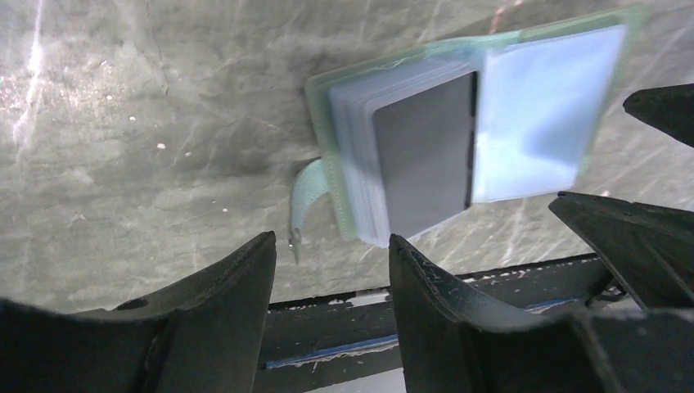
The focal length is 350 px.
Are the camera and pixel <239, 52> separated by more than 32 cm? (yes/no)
no
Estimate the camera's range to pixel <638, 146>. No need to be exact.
26 cm
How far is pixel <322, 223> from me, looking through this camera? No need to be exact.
21 cm
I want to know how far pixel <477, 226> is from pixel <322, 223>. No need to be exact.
12 cm
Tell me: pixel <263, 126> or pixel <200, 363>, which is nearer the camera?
pixel <200, 363>
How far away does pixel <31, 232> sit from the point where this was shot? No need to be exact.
15 cm
